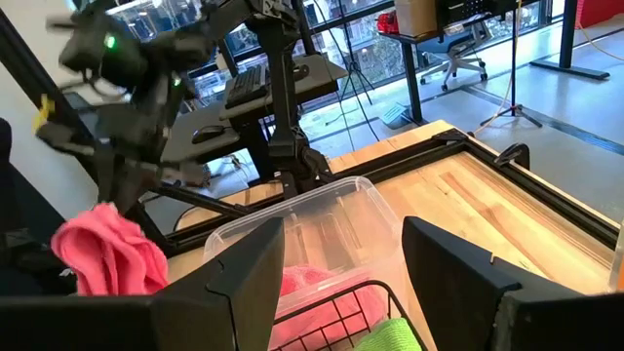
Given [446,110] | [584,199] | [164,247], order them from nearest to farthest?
[164,247], [584,199], [446,110]

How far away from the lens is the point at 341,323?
1.188 feet

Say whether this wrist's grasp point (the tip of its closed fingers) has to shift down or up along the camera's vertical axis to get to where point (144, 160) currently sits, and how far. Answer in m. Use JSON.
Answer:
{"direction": "up", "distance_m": 0.037}

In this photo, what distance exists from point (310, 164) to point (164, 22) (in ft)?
10.781

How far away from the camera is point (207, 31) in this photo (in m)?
0.454

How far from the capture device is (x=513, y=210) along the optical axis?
0.532 meters

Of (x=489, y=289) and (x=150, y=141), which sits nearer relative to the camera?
(x=489, y=289)

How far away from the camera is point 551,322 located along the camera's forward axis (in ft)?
0.155

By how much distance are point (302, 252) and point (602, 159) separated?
2.068 metres

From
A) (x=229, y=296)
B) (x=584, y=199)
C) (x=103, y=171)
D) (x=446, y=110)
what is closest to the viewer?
(x=229, y=296)

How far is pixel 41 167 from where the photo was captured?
263.2 centimetres

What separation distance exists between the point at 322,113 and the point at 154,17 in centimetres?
194.8

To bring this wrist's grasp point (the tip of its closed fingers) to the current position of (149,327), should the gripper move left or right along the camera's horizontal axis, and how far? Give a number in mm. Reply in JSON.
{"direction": "left", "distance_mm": 30}

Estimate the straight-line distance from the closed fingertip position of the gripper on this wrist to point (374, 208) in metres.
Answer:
0.337

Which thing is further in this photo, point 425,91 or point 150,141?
point 425,91

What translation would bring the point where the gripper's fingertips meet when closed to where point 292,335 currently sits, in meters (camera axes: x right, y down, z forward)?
(-0.039, 0.161, 0.246)

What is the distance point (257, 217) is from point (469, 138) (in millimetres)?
523

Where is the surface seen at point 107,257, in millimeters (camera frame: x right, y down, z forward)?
(-208, 81, 309)

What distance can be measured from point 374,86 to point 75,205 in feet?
10.730

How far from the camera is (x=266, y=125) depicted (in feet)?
3.520

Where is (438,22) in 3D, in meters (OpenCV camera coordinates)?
(0.817, -1.047, 2.148)

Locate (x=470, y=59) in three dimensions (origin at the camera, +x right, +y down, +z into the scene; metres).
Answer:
(1.633, -1.249, 3.381)

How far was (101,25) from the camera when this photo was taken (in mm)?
348

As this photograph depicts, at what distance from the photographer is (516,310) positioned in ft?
0.177

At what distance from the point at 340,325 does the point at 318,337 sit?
0.096ft

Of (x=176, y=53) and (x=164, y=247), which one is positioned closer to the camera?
(x=176, y=53)

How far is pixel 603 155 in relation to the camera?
1.830 meters
